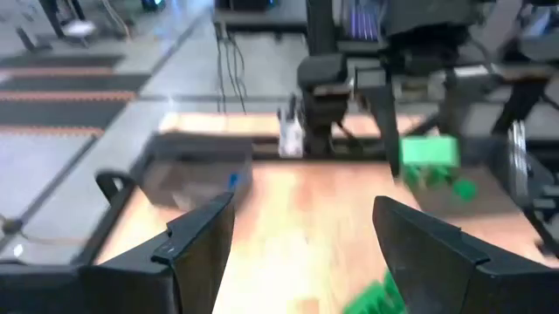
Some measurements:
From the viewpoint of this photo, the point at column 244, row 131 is 69.7 cm away.
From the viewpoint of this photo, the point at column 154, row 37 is 368.8 cm away.
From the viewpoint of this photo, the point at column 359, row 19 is 93.5 cm away.
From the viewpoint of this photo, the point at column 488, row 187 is 54.7 cm away.
